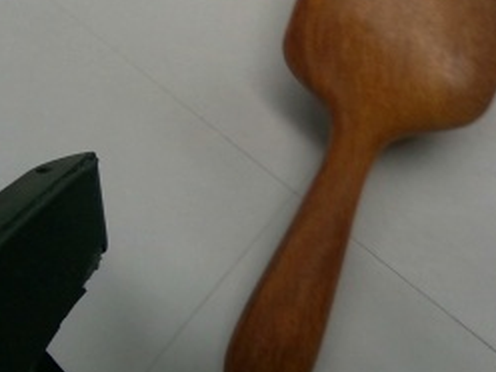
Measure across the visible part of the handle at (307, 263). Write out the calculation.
Actual span ≈ 2.3 cm
Opposite edges: (275, 253), (339, 274)
Span in the image = √((339 - 275)² + (274 - 253)²) = 67 px
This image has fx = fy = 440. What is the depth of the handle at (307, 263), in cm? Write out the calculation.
Distance from the camera = focal length × actual span / span in the image = 440 × 2.3 / 67 = 15.1 cm
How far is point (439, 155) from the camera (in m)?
0.184
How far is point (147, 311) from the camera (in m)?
0.170
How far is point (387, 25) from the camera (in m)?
0.157
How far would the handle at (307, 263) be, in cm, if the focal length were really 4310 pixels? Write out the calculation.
Distance from the camera = focal length × actual span / span in the image = 4310 × 2.3 / 67 = 148.0 cm
